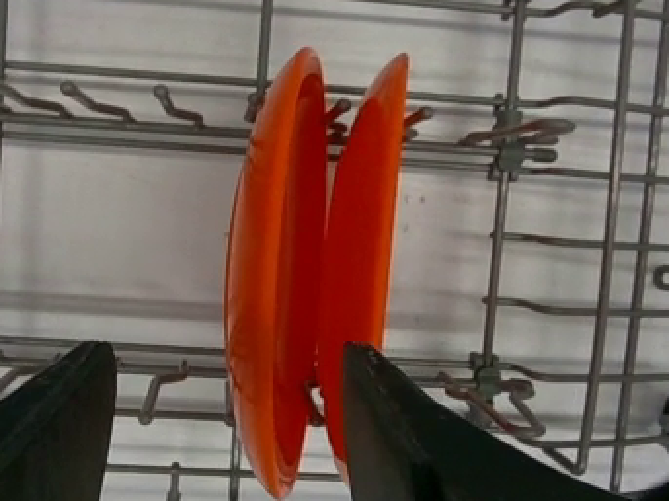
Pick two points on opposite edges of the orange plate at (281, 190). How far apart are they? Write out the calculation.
Physical span ≈ 12.1 cm
Opposite edges: (260, 481), (286, 63)
Span in pixels = √((286 − 260)² + (481 − 63)²) = 419 px
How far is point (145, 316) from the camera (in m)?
0.36
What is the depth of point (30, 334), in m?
0.36
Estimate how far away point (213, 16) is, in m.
0.34
